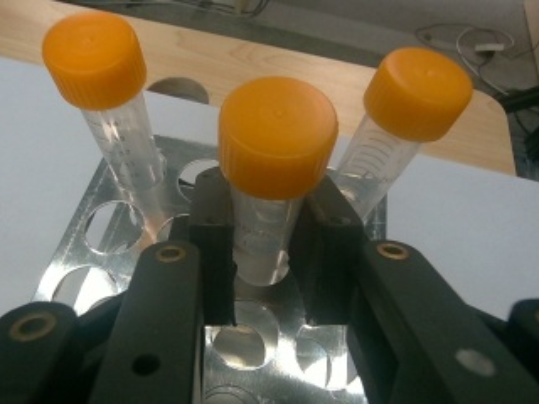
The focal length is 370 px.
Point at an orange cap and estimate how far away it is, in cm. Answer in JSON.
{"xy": [277, 113], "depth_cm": 5.6}
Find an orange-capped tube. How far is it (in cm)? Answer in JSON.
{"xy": [418, 93], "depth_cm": 7.8}
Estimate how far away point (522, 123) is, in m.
1.231
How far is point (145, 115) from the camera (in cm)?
10.1
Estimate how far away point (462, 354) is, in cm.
4.9
